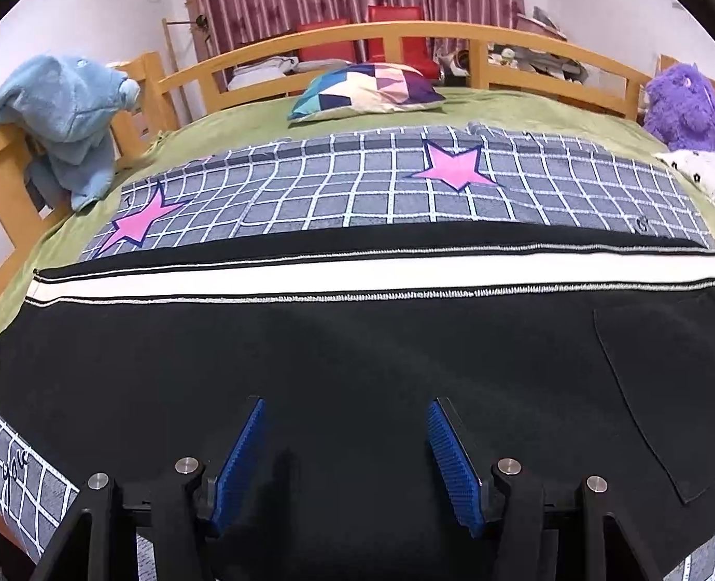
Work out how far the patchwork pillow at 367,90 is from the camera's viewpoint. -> Roughly 65 cm from the viewpoint.
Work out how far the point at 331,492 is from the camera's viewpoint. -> Roughly 12 cm from the viewpoint.
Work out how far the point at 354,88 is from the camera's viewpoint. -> Roughly 65 cm from the viewpoint.
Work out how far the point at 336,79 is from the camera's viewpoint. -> Roughly 67 cm from the viewpoint.
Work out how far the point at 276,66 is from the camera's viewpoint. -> Roughly 160 cm from the viewpoint.
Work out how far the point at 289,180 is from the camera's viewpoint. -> Roughly 41 cm from the viewpoint.
